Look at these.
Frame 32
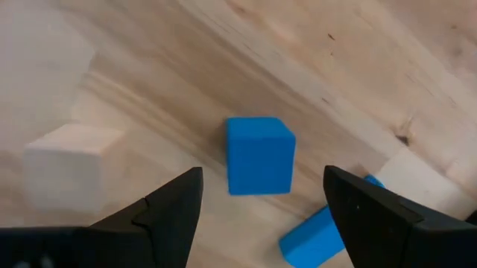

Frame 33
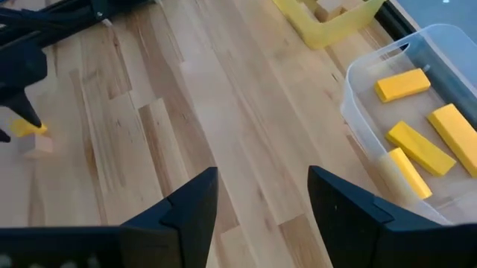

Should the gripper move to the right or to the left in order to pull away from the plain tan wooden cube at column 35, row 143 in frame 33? Right.
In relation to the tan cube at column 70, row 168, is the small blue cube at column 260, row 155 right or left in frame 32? Right.
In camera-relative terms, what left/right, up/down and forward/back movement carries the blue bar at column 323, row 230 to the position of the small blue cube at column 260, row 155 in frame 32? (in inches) Left 1.7 inches, up 2.0 inches, back 1.6 inches.
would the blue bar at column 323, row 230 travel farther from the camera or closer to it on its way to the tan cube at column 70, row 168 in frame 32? Closer.
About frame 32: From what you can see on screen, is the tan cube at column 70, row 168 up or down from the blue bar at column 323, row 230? Up.
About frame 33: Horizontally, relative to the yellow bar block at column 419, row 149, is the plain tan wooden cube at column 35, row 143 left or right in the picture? Left.
